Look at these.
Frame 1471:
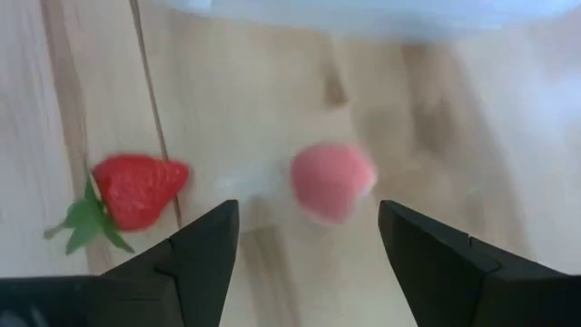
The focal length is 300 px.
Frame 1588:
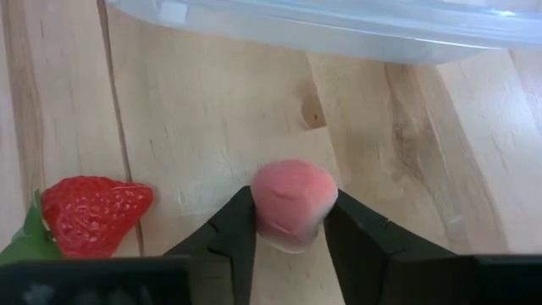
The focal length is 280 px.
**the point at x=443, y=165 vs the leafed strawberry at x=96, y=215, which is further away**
Ranking the point at x=443, y=165 and the leafed strawberry at x=96, y=215 by depth, the farther comes out as the point at x=443, y=165.

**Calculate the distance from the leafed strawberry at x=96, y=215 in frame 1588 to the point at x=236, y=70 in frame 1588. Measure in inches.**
The leafed strawberry at x=96, y=215 in frame 1588 and the point at x=236, y=70 in frame 1588 sit about 3.1 inches from each other.

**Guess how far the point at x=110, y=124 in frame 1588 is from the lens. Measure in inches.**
The estimated depth of the point at x=110, y=124 in frame 1588 from the camera is 4.7 inches.

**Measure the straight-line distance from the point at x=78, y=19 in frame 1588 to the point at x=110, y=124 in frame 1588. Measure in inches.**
A string stretched from the point at x=78, y=19 in frame 1588 to the point at x=110, y=124 in frame 1588 would measure 2.1 inches.

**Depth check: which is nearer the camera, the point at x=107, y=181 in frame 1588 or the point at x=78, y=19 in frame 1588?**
For the point at x=107, y=181 in frame 1588 versus the point at x=78, y=19 in frame 1588, closer to the camera is the point at x=107, y=181 in frame 1588.

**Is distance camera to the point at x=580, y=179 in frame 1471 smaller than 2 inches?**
Nope.

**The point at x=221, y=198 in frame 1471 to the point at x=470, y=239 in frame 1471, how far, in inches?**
In the real scene, the point at x=221, y=198 in frame 1471 and the point at x=470, y=239 in frame 1471 are separated by 3.8 inches, point to point.

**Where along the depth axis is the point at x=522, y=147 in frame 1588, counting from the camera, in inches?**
Seen from the camera, the point at x=522, y=147 in frame 1588 lies at a depth of 4.6 inches.

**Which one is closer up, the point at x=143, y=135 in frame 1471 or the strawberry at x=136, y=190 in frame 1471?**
Of the strawberry at x=136, y=190 in frame 1471 and the point at x=143, y=135 in frame 1471, the one nearer the lens is the strawberry at x=136, y=190 in frame 1471.

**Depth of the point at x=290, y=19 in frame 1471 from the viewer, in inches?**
From the lens, the point at x=290, y=19 in frame 1471 is about 5.5 inches away.

